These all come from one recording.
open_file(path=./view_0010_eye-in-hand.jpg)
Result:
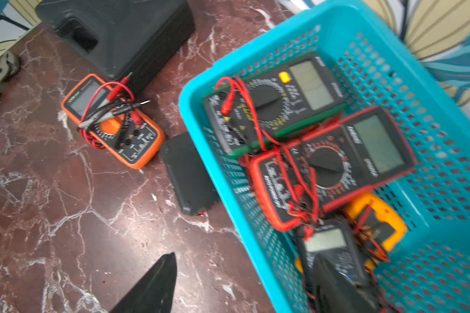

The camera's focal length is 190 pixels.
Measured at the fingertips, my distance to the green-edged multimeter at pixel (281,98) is 18 cm.
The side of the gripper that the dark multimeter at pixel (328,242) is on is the right.
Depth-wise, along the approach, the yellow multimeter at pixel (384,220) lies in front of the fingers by 12 cm.
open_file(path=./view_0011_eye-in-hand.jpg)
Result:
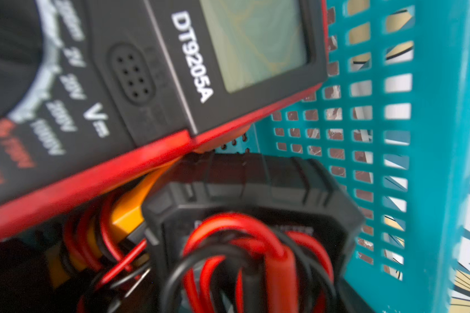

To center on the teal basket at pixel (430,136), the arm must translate right.
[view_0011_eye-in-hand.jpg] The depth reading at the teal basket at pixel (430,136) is 7 cm.
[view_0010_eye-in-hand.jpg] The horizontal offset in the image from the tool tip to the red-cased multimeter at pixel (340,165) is 11 cm to the right.
